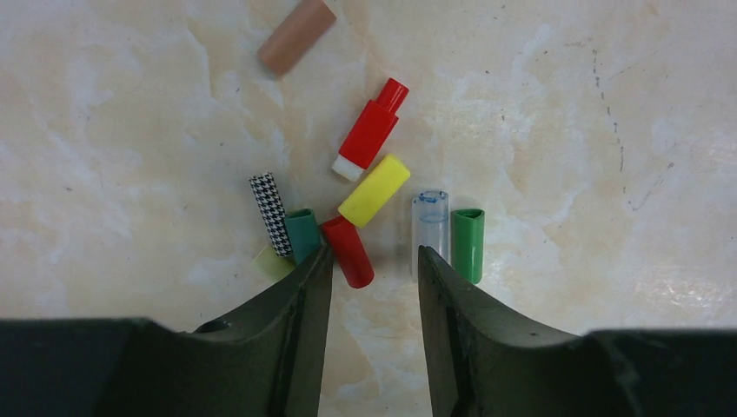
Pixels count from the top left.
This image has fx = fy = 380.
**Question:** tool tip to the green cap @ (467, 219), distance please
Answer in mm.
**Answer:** 40 mm

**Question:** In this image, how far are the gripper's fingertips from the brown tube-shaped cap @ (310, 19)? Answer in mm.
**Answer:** 90 mm

